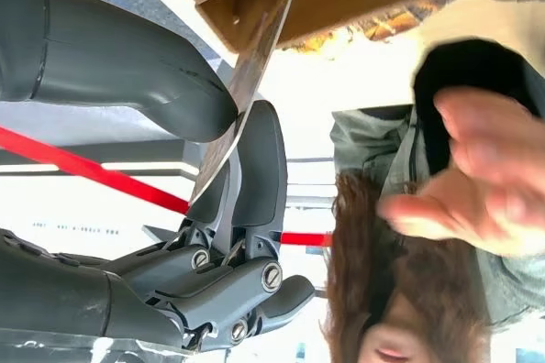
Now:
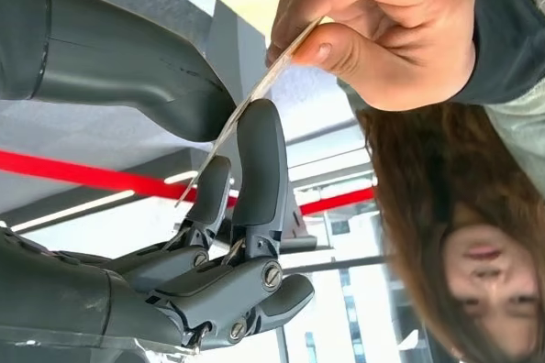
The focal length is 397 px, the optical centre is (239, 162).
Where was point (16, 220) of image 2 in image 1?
out of view
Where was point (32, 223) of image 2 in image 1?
[10, 168]
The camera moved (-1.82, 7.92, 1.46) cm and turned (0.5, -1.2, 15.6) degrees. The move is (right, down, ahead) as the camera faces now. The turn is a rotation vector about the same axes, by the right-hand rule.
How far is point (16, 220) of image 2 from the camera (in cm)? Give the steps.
Match in image 1: out of view, so can't triangulate
Depth ≈ 371.6 cm
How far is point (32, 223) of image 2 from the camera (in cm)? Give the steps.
Match in image 1: (10, 168)
Lens distortion: small
With the camera's turn undone = (10, 168) rotated by (-0.5, 1.2, -15.6) degrees = (31, 231)
Shift in y = 231 - 223 = 8 px, too small to triangulate
Depth ≈ 359.0 cm
